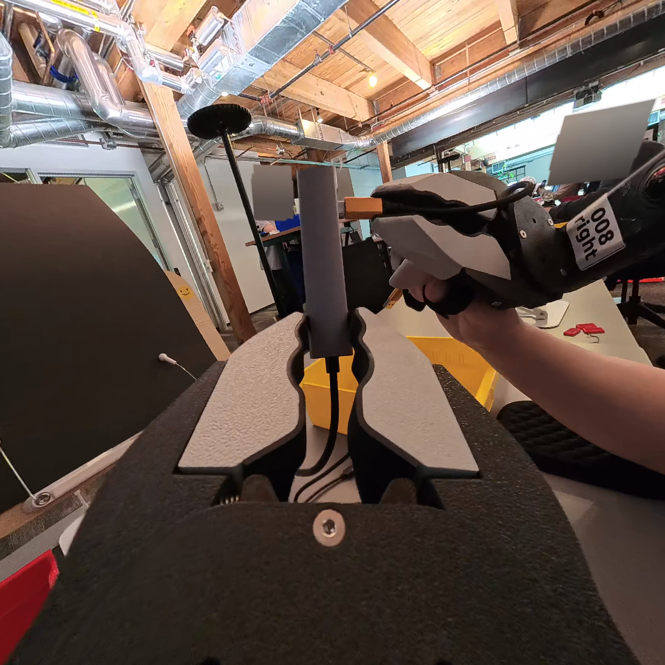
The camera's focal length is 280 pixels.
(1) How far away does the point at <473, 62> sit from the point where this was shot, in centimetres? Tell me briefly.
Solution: The point at <473, 62> appears at a camera distance of 436.2 centimetres.
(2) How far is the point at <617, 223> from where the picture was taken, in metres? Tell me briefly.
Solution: Along the camera's viewing axis, the point at <617, 223> is 0.169 metres out.
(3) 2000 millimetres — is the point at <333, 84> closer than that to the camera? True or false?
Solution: false
